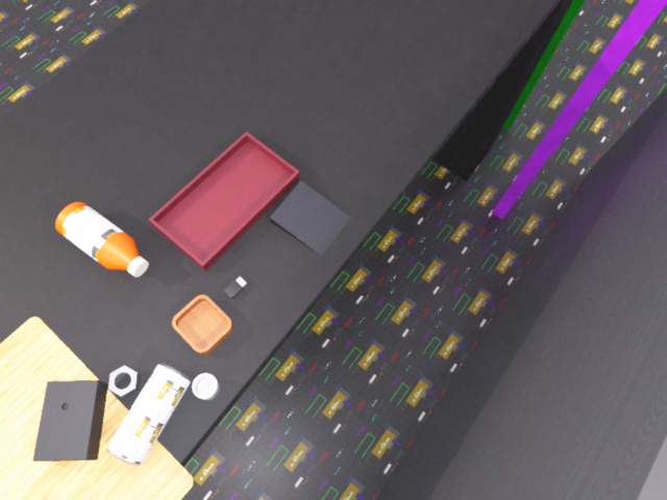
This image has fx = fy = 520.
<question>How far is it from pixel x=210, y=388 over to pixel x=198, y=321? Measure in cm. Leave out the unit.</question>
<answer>10.5</answer>
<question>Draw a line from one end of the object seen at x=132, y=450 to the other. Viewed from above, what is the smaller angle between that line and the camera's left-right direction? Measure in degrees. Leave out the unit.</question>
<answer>64</answer>
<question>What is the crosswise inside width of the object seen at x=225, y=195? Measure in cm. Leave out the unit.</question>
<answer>11.7</answer>
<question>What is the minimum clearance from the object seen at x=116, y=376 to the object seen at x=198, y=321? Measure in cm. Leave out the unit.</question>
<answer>8.1</answer>
